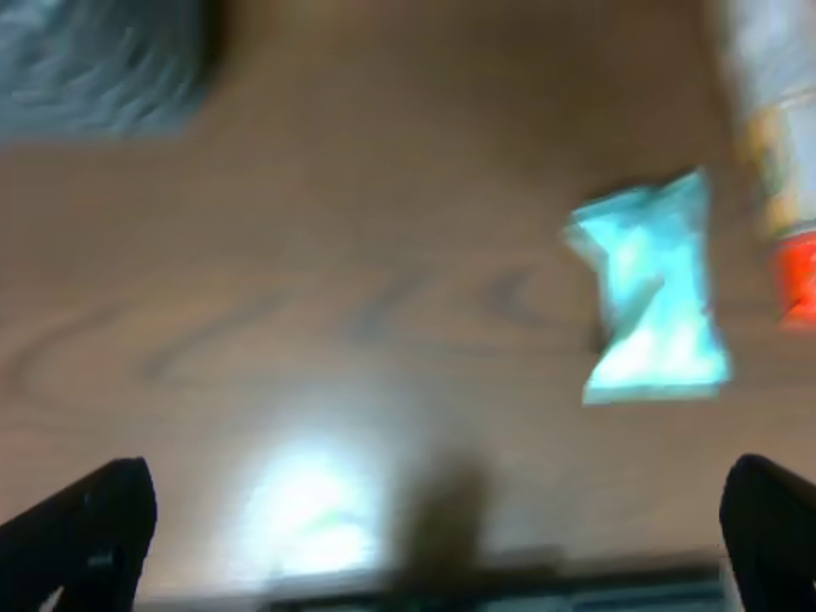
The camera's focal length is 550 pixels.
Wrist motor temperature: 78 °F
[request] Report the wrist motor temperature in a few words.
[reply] 78 °F
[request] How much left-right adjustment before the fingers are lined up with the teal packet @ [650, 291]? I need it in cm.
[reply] right: 11.9
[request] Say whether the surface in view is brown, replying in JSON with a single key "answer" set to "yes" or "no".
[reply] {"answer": "yes"}
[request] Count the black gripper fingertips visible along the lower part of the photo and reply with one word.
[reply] Two
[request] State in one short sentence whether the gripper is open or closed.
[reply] The gripper is open.
